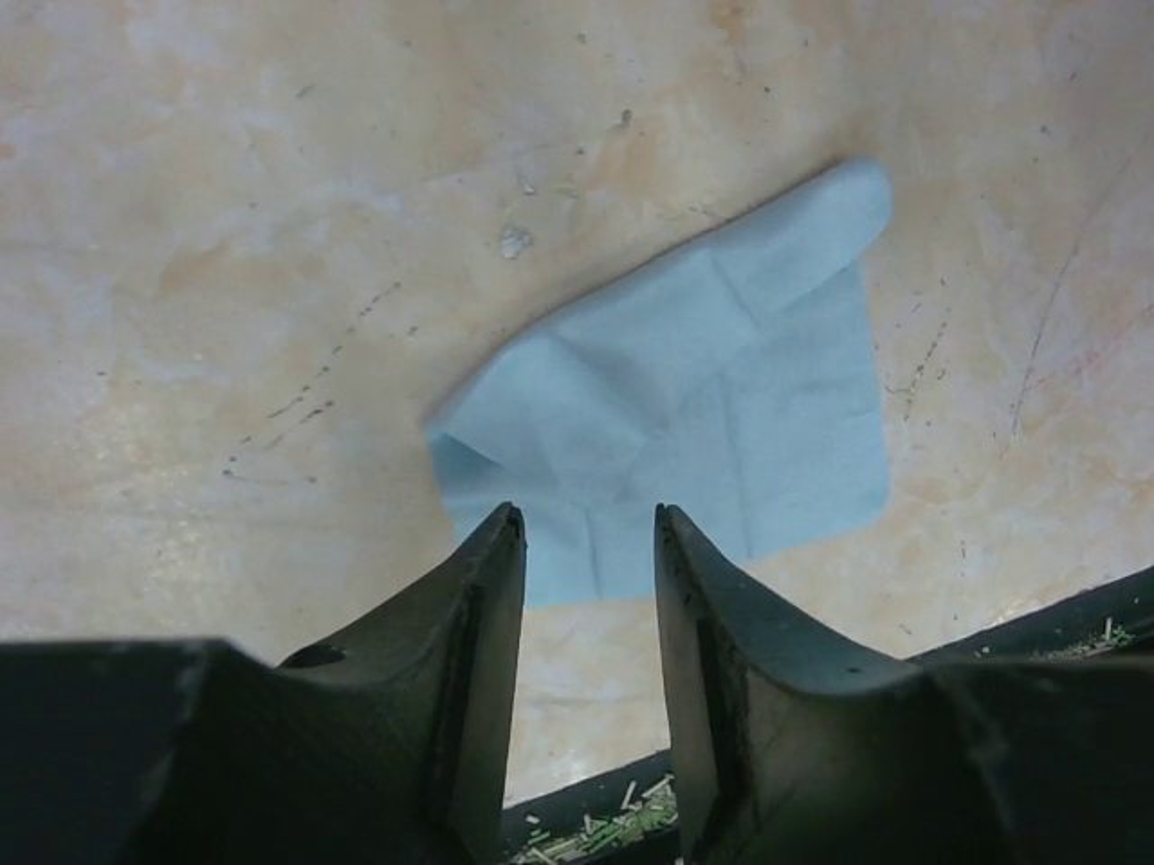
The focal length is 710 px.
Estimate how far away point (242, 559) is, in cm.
18.9
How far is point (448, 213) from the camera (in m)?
0.183
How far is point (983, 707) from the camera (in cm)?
3.2
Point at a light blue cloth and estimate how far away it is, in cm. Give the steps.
Location: (707, 386)
Endpoints: (630, 275), (771, 551)
Size in the image = √((771 - 630)² + (551 - 275)²) = 310 px
True size ≈ 9.5 cm
Distance = focal length · true size / size in the image = 710 · 9.5 / 310 = 21.8 cm
